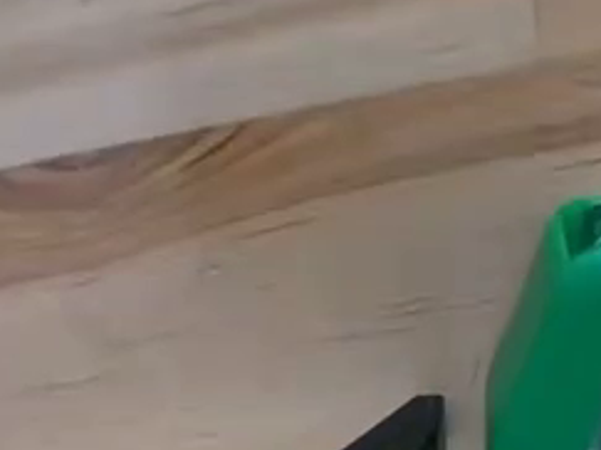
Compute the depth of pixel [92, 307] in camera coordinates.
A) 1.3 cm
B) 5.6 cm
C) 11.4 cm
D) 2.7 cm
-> C)
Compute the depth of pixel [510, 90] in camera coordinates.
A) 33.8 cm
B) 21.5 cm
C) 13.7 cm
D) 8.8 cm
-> D)
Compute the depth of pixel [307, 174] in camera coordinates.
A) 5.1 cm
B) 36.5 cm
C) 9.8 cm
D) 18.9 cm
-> C)
